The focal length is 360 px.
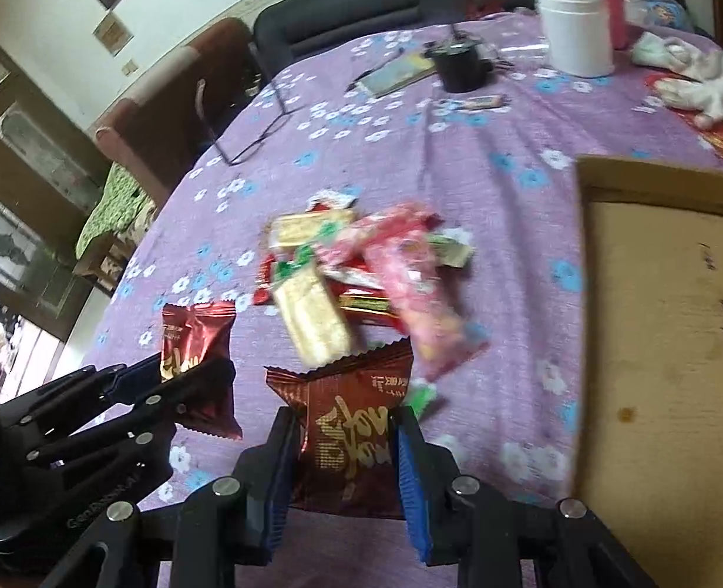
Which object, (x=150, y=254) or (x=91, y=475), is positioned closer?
(x=91, y=475)

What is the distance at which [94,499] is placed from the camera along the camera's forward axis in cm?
7.8

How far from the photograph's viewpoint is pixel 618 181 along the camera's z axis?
198 mm

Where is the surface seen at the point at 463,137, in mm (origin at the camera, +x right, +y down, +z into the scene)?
(97, -150, 312)

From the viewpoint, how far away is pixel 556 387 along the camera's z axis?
17.4 centimetres

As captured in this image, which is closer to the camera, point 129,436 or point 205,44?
point 129,436

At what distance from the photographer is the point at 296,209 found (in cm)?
35.8

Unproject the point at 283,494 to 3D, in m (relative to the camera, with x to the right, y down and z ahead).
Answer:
(-0.020, 0.052, 0.081)

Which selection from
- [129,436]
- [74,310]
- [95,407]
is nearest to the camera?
[129,436]

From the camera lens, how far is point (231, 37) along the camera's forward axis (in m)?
1.391

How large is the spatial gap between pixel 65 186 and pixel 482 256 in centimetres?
358.3

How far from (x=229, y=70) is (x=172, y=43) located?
80.8 centimetres

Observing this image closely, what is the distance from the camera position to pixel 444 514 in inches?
2.69

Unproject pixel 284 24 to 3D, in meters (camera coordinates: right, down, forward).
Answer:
(-0.331, -1.246, 1.292)

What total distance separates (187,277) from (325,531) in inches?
12.40

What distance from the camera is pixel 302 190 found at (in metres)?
0.373

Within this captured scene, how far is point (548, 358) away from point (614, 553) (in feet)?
0.493

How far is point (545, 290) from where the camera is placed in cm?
20.7

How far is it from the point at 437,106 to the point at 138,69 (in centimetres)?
263.3

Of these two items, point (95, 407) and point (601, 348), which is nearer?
point (95, 407)

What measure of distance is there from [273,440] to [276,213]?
12.14 inches

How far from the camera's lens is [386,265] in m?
0.223

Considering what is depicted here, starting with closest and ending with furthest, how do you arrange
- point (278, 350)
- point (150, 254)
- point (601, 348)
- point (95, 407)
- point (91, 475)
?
point (91, 475), point (95, 407), point (601, 348), point (278, 350), point (150, 254)
